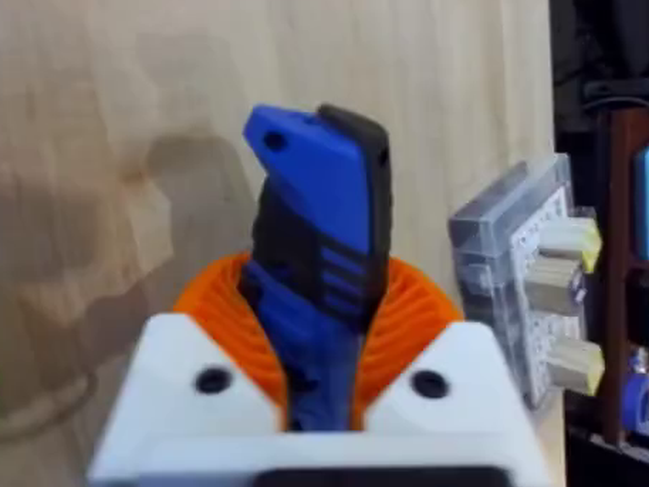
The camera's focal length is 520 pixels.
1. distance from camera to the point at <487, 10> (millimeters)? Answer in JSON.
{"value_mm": 377}
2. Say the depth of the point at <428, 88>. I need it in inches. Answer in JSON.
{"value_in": 13}
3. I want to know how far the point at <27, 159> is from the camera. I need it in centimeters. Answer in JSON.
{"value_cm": 17}
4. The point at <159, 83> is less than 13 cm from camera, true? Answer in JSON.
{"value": false}
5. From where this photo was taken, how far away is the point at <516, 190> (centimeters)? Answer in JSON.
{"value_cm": 37}
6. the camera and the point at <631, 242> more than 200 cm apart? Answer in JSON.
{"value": false}
